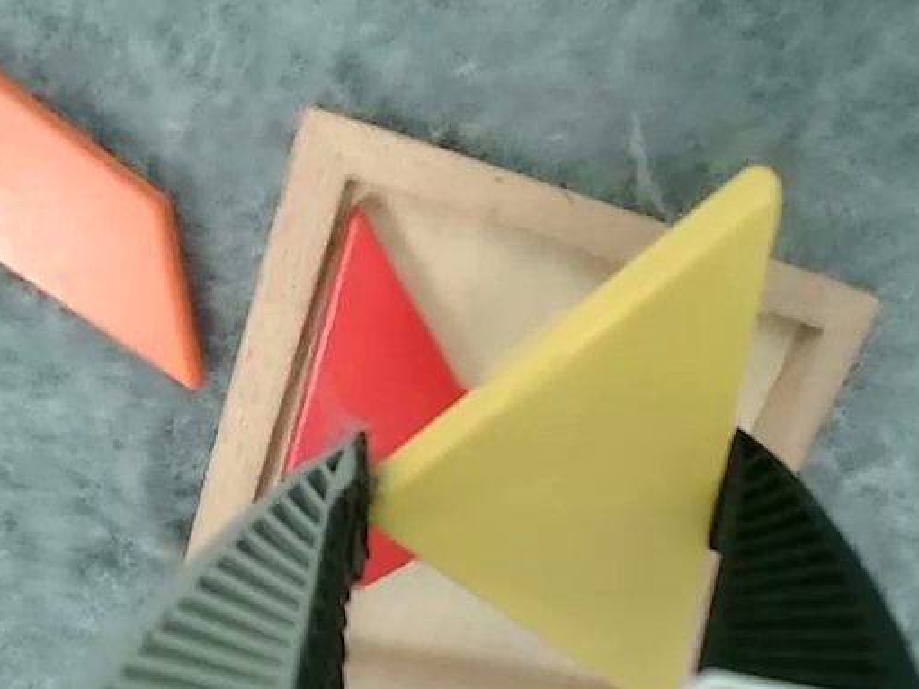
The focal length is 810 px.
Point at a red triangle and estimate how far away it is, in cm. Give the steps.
Pixel: (376, 380)
Endpoints: (316, 339), (452, 374)
Size in the image = sqrt((452 - 316)^2 + (374 - 339)^2) = 140 px
Physical size ≈ 2.7 cm
Depth = focal length * physical size / size in the image = 810 * 2.7 / 140 = 15.6 cm
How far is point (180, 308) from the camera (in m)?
0.15
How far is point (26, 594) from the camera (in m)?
0.17
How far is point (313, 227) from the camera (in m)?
0.15
